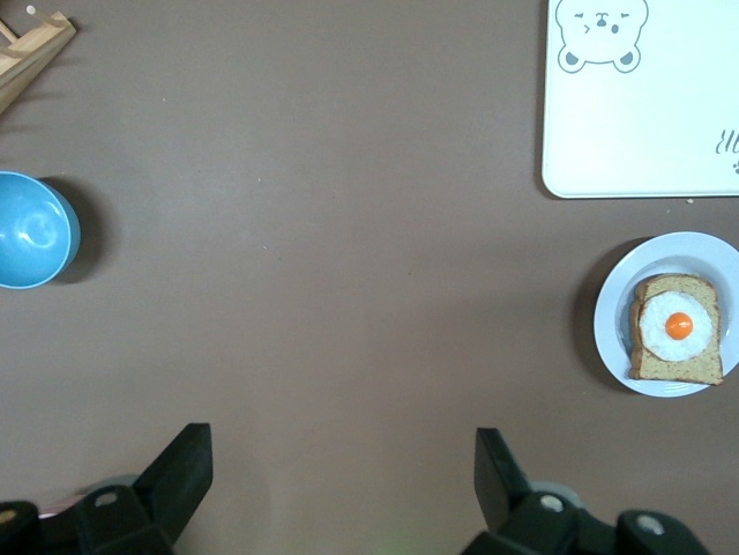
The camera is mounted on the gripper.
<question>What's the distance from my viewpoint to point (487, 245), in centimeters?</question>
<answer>58.8 centimeters or so.</answer>
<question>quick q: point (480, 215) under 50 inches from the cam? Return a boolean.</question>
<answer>True</answer>
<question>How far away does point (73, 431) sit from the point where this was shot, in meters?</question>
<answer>About 0.606 meters.</answer>
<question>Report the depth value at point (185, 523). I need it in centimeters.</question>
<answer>I'd say 12.8 centimeters.</answer>
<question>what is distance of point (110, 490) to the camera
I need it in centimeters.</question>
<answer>That's 10.6 centimeters.</answer>
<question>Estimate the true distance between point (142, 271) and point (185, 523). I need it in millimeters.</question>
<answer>Straight line: 518 millimeters.</answer>
